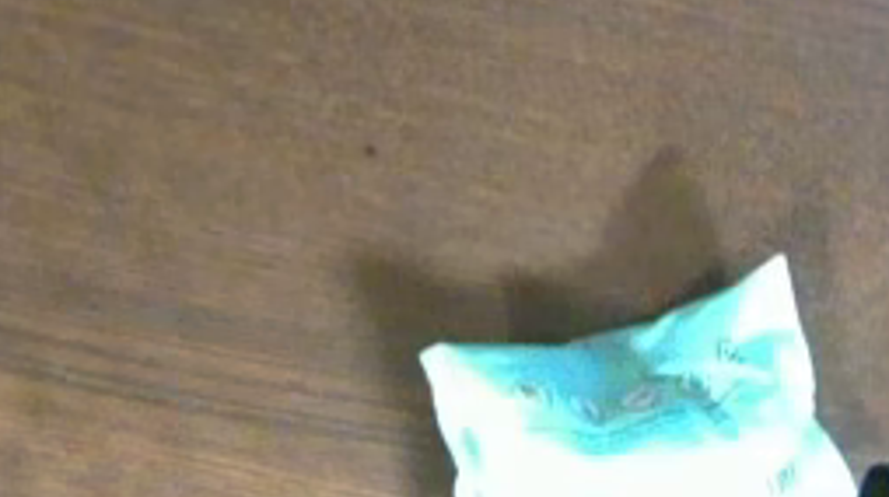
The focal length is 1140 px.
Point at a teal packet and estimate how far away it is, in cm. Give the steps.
Location: (635, 418)
Endpoints: (453, 480), (813, 375)
Span in the image = √((813 - 453)² + (480 - 375)²) = 375 px
Real span ≈ 11.7 cm
Depth = focal length · real span / span in the image = 1140 · 11.7 / 375 = 35.6 cm
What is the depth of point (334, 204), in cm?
37.8
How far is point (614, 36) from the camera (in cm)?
38.7
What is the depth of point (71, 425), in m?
0.369
